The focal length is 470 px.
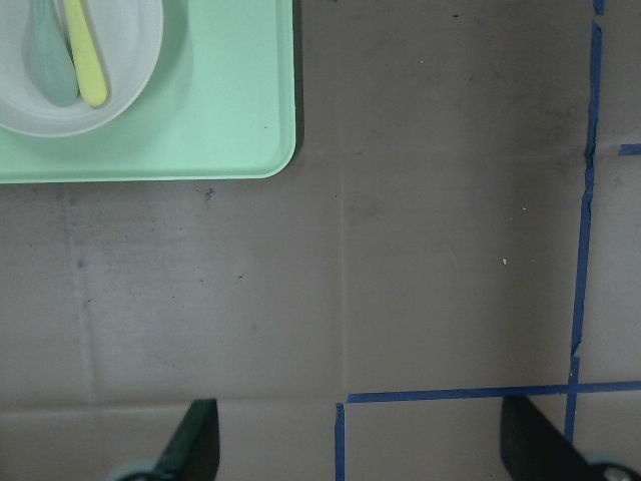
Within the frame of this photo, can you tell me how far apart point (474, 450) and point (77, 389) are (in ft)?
1.322

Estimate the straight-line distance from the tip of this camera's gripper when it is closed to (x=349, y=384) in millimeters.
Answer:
314

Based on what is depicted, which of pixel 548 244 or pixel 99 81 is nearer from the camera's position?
pixel 99 81

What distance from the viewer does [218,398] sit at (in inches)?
18.16

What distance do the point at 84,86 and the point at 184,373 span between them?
0.276 meters

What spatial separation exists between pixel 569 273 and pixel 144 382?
1.398 feet

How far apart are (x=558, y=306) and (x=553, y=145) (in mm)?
155

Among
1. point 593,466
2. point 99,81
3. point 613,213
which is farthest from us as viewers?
point 613,213

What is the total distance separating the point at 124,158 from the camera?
16.47 inches

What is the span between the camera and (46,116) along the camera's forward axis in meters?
0.410

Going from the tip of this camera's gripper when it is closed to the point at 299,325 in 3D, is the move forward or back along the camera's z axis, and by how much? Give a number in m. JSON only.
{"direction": "forward", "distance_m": 0.291}

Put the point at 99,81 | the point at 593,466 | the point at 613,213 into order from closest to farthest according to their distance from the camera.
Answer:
the point at 593,466, the point at 99,81, the point at 613,213

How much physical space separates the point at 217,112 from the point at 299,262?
0.154 metres

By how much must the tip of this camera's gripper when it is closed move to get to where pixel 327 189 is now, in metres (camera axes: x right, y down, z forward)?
(-0.008, -0.104, 0.269)

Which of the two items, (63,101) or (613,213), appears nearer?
(63,101)

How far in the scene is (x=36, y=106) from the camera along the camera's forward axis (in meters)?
0.409

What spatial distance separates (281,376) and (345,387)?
64 millimetres

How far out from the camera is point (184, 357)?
0.453 meters

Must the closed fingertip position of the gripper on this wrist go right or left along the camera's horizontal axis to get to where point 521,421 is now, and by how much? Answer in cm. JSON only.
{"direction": "right", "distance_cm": 4.4}

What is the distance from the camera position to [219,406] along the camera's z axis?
46.3cm

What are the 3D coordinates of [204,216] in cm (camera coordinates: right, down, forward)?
(-10.9, -2.2, 43.1)

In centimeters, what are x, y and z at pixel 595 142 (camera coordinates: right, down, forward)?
(25.2, -9.0, 42.9)

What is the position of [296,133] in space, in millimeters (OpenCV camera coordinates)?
(-23, -96, 420)

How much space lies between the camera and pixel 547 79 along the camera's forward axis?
0.418 meters

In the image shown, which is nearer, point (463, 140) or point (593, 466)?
point (593, 466)

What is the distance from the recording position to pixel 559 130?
426 mm

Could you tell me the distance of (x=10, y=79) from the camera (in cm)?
40.3
